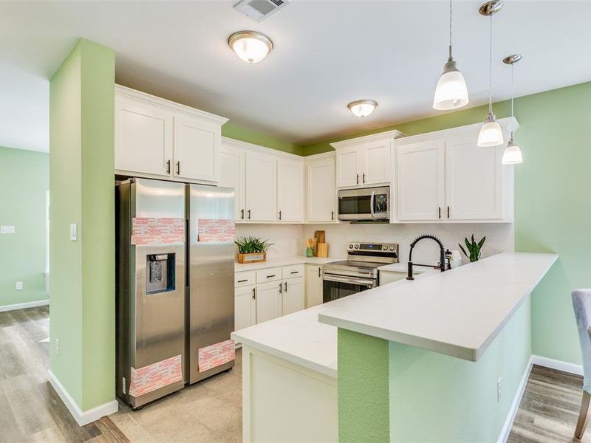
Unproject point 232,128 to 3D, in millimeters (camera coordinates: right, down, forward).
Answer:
(-791, -1183, 4084)

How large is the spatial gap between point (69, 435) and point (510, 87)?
4347 mm

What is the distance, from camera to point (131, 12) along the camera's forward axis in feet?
6.33

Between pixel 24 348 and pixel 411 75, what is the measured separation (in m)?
4.78

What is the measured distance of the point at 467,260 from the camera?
3376mm

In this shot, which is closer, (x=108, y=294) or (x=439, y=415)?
(x=439, y=415)

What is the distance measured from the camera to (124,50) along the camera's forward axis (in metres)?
2.34

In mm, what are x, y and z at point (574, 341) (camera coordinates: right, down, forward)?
(2523, 1085, 2785)

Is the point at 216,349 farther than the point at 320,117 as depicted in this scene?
No

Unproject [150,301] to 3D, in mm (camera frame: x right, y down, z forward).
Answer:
(-1062, 589, 2399)

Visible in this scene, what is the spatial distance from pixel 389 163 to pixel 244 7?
230 cm

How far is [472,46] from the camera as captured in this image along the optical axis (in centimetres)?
221

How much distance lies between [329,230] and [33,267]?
483 cm

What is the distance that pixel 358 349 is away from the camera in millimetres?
885

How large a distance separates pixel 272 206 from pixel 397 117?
6.11 feet

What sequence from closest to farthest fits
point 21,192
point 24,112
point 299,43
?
point 299,43 → point 24,112 → point 21,192

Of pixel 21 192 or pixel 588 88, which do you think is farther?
pixel 21 192

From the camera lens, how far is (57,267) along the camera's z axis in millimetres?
2637

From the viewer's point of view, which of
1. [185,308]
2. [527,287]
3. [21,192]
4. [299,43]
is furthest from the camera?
[21,192]

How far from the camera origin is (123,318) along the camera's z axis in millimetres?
2439

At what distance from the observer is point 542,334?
2957mm

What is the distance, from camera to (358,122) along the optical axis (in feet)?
12.9

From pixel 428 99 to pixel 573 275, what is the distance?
2.10 meters
